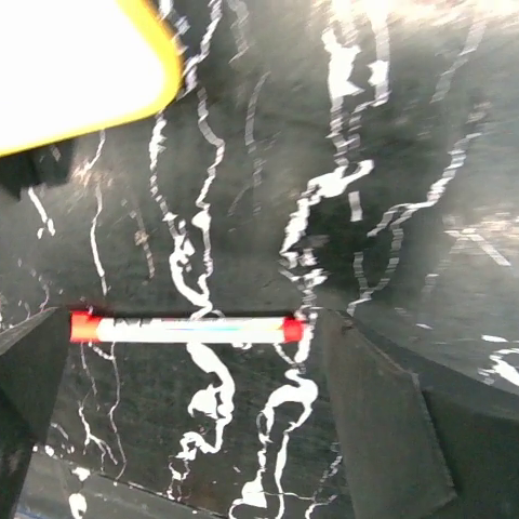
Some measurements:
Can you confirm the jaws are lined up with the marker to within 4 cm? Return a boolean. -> False
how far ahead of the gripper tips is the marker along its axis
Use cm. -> 4.6
